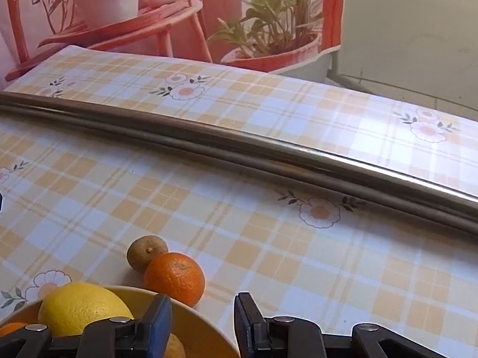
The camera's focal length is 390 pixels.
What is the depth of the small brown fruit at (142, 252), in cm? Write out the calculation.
Real size: about 2.7 cm
Opposite edges: (129, 263), (161, 238)
Apparent size = sqrt((161 - 129)^2 + (263 - 238)^2) = 41 px
Distance = focal length * real size / apparent size = 390 * 2.7 / 41 = 25.7 cm
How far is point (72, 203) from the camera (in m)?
0.32
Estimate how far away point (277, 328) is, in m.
0.10
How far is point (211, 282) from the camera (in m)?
0.25
